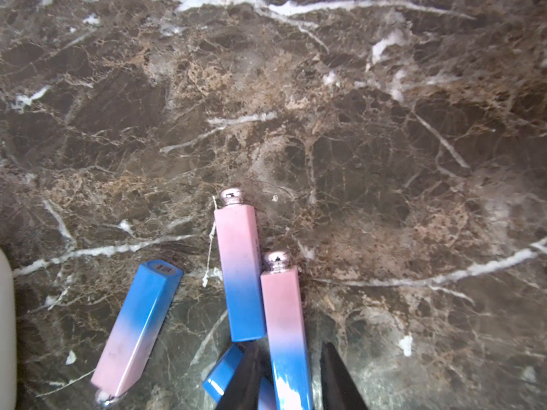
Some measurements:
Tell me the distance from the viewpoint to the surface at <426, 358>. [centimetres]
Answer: It's about 12.9cm away.
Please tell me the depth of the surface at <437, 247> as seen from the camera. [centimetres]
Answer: It's roughly 13.2cm from the lens.
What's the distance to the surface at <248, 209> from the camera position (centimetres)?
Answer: Approximately 13.3cm.
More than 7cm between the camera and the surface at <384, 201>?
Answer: yes
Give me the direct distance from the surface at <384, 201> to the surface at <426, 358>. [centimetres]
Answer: Best guess: 9.0cm.
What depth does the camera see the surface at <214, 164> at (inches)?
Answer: Estimated at 6.2in.
